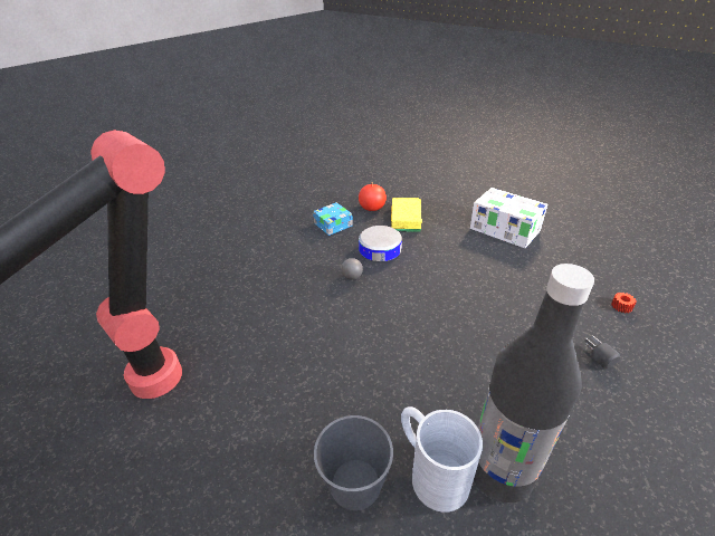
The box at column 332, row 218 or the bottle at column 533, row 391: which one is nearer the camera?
the bottle
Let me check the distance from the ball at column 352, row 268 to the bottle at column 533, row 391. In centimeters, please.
approximately 44.7 centimetres
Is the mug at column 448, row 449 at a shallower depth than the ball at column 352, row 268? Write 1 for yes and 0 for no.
1
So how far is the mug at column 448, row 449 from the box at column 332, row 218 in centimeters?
approximately 53.6 centimetres
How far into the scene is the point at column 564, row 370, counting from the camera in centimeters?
approximately 36.1 centimetres
